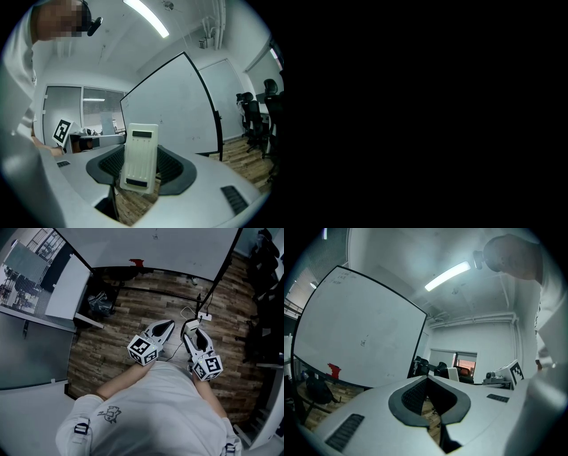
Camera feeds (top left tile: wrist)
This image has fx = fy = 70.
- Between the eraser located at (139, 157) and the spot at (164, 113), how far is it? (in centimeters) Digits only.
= 60
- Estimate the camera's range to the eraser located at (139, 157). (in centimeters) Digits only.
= 9
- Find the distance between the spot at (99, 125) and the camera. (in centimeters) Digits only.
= 145
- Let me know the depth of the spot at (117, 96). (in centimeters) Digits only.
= 204
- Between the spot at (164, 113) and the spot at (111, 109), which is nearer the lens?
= spot at (164, 113)
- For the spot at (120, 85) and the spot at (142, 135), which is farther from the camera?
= spot at (120, 85)
